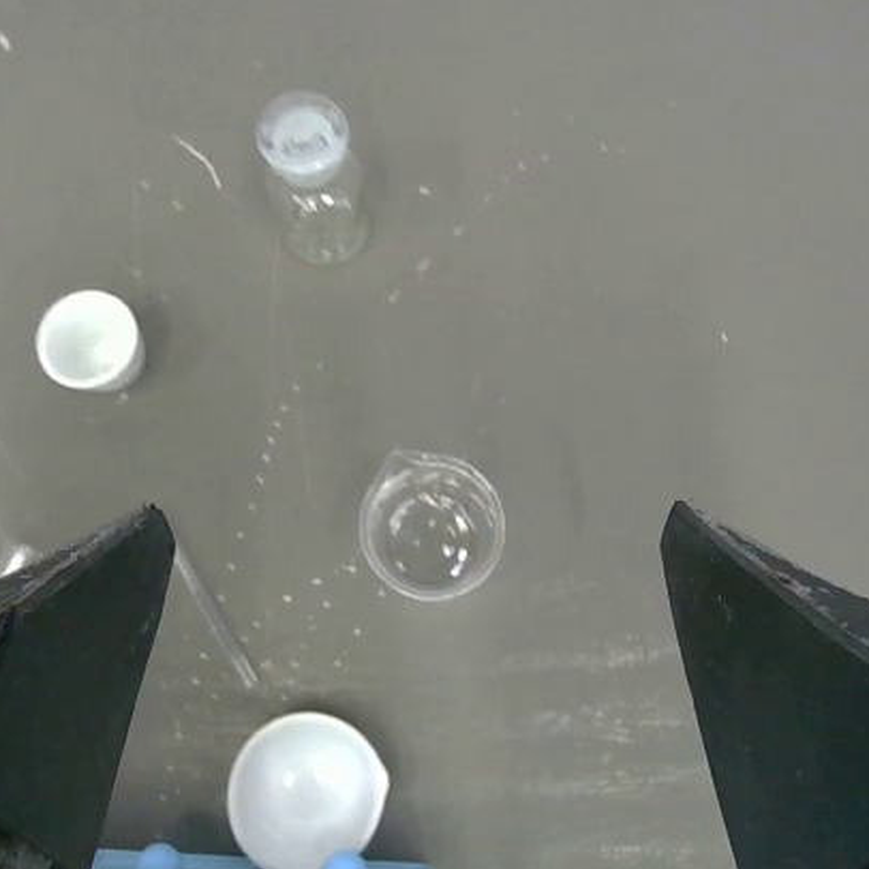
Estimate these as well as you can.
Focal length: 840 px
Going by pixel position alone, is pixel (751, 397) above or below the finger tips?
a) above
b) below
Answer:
a
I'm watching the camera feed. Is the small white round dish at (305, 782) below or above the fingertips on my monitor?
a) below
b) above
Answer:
a
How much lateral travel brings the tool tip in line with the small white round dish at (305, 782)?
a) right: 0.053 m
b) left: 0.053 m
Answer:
b
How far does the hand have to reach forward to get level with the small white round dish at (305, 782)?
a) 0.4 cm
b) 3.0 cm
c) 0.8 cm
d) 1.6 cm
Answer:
b
